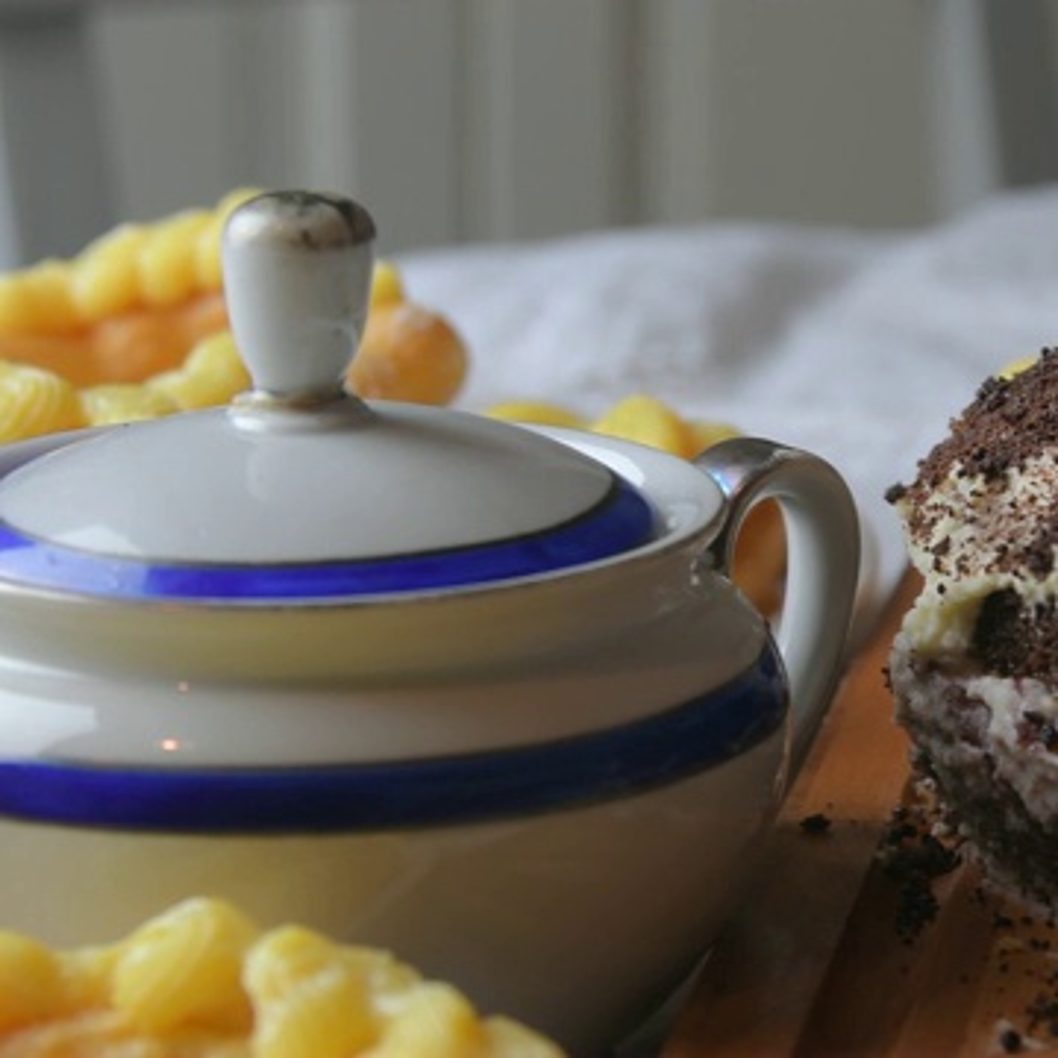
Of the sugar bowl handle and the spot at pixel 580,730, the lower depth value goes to the spot at pixel 580,730.
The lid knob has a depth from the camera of 42 cm.
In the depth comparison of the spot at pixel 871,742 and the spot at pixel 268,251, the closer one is the spot at pixel 268,251.
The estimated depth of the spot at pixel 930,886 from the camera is 48 cm.
